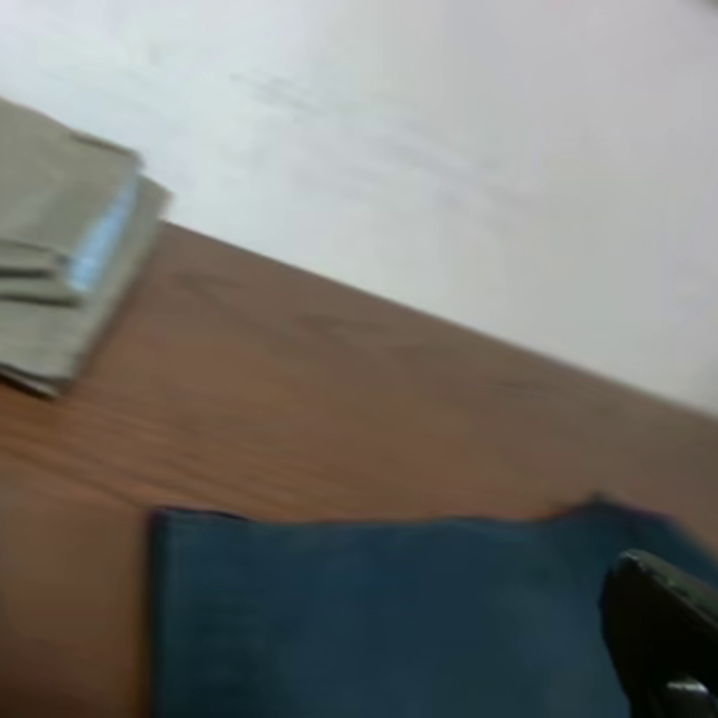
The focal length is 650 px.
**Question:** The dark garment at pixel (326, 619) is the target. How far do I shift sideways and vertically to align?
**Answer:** 0.013m right; 0.169m down

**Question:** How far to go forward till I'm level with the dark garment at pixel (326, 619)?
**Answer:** around 0.146m

